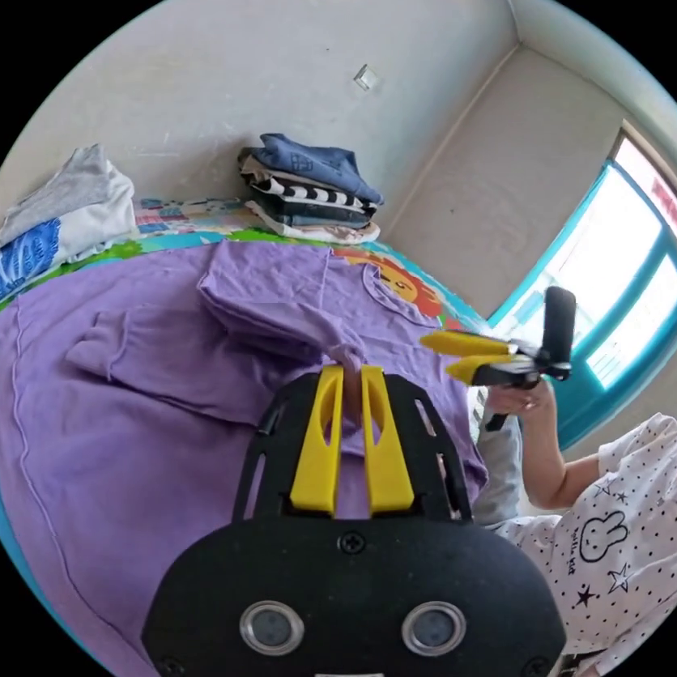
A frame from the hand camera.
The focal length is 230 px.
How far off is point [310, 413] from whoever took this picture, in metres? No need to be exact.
0.09 metres
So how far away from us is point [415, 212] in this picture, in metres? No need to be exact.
1.84 metres
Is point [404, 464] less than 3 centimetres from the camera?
no
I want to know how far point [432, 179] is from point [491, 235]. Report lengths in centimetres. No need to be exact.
71 centimetres
